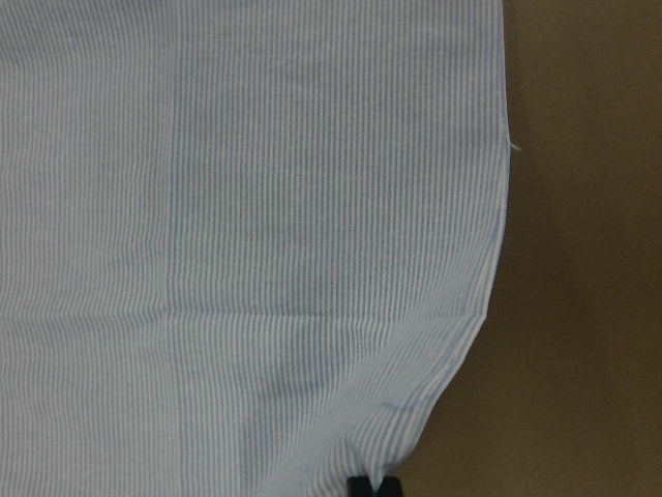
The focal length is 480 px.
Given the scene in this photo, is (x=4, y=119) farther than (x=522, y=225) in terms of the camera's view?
Yes

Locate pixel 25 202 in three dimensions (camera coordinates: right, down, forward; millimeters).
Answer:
(-154, -22, 240)

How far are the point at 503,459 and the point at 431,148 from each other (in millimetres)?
142

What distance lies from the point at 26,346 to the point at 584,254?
0.269 meters

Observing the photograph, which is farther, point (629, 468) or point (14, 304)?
point (14, 304)

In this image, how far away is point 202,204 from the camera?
0.749 feet

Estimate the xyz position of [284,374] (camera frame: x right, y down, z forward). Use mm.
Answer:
(-22, 59, 221)

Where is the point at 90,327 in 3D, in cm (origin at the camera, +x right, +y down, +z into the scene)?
(-11.8, 4.0, 23.4)

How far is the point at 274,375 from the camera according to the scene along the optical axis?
0.222 m

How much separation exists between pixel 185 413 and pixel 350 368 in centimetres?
8.3

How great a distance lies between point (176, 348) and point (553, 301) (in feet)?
0.571

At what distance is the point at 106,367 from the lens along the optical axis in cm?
23.4

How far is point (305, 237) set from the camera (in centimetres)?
22.2

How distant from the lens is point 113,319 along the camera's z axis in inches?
9.15

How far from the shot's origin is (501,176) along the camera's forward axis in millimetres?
212

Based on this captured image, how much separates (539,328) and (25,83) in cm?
27.5

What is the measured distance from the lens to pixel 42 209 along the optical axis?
0.784 feet

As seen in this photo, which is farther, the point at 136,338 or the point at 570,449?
the point at 136,338

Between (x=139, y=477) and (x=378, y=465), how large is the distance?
5.42 inches

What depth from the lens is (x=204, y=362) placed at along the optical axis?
22.6cm

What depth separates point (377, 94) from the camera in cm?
21.8
